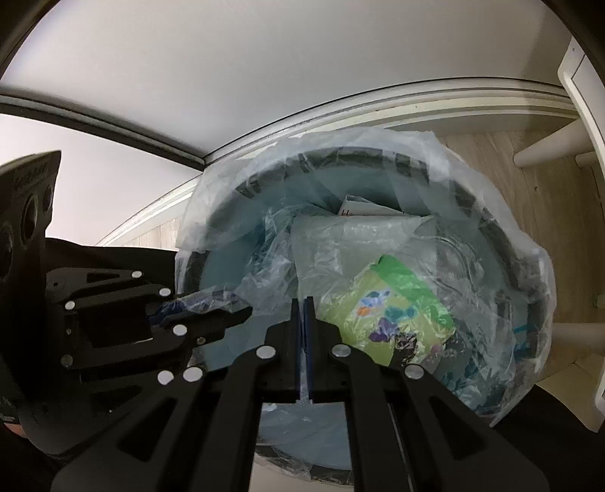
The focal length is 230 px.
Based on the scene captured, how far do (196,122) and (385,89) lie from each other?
0.355 m

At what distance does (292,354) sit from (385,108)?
0.431 metres

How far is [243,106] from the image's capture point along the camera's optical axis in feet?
1.143

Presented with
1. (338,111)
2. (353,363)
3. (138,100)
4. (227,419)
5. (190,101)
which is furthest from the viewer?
(338,111)

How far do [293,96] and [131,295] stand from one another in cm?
40.1

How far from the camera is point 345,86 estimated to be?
1.069ft

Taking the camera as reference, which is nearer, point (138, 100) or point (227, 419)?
point (227, 419)

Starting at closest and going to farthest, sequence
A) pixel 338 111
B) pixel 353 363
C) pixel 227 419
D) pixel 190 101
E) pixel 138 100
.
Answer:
1. pixel 227 419
2. pixel 353 363
3. pixel 138 100
4. pixel 190 101
5. pixel 338 111

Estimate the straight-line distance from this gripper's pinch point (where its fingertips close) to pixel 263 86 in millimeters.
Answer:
361

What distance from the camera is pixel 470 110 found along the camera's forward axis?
273 mm

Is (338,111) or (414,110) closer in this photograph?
(414,110)

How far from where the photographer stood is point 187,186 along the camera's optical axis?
1.767 feet

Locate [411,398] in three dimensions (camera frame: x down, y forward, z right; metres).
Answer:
(0.043, 0.053, 0.034)

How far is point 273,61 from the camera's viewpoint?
251 mm

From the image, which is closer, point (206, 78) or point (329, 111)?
point (206, 78)

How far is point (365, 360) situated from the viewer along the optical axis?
0.236 feet

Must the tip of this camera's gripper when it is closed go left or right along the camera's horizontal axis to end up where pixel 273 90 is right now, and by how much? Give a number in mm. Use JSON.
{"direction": "left", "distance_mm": 43}

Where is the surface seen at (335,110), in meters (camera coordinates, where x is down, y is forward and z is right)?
(-0.275, 0.379, 0.069)

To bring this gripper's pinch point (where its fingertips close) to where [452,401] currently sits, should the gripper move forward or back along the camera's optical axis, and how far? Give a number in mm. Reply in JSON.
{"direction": "back", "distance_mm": 81}

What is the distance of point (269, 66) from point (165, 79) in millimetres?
156

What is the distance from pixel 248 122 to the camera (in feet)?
1.304

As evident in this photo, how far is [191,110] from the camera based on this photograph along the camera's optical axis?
0.315m

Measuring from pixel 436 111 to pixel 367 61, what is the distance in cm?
15.4

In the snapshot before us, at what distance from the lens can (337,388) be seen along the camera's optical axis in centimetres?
6.7

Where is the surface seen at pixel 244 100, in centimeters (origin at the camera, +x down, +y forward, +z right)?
(-26.7, 33.2, -9.4)

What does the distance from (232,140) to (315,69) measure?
0.242 m

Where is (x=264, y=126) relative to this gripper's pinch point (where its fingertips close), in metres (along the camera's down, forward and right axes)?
(-0.301, 0.298, -0.073)
